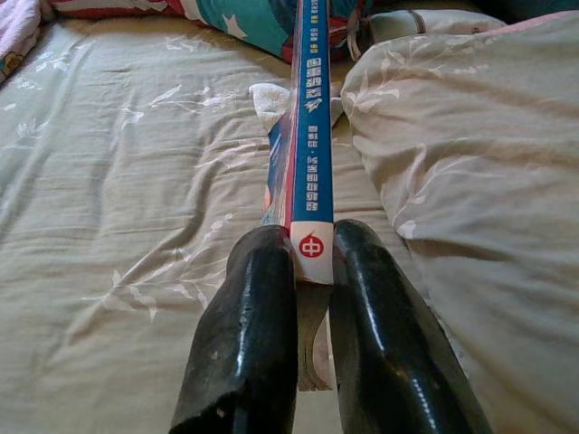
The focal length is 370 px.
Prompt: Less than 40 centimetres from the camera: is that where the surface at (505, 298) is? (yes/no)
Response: Yes

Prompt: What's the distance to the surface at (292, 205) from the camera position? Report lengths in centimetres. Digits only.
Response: 9.9

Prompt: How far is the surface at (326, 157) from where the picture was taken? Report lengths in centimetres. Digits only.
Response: 10.8

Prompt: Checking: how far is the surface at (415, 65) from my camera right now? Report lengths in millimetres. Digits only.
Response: 481

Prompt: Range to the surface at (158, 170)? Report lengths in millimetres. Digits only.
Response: 553

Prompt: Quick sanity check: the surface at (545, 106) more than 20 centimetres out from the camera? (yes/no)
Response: Yes

